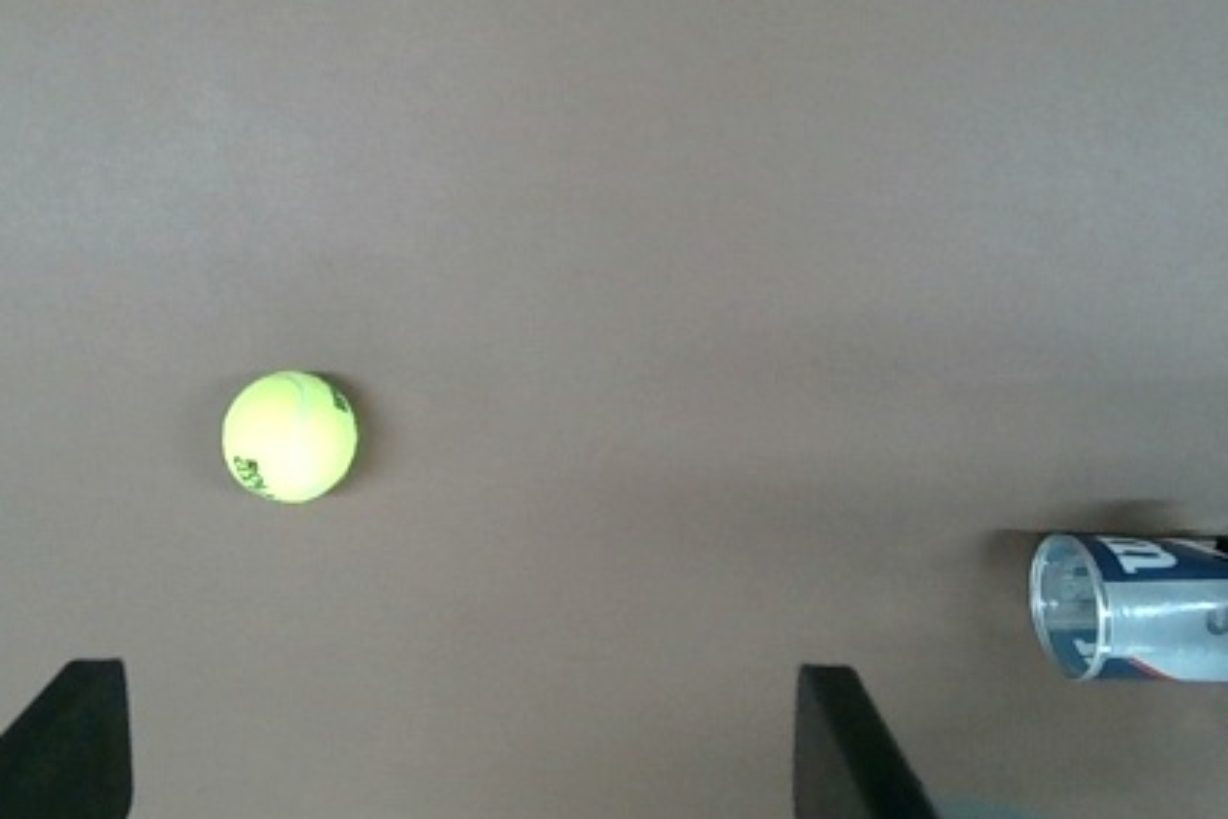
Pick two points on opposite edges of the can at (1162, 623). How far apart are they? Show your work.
True size ≈ 6.7 cm
Edge pixels: (1162, 539), (1162, 677)
Apparent size = 677 - 539 = 138 px
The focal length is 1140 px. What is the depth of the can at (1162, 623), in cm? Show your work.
Distance from the camera = focal length · true size / apparent size = 1140 · 6.7 / 138 = 55.3 cm
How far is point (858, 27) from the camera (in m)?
0.620
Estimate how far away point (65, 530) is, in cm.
63.2
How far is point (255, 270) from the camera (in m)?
0.625
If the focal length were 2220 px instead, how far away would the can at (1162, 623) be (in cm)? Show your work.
Distance from the camera = focal length · true size / apparent size = 2220 · 6.7 / 138 = 107.8 cm
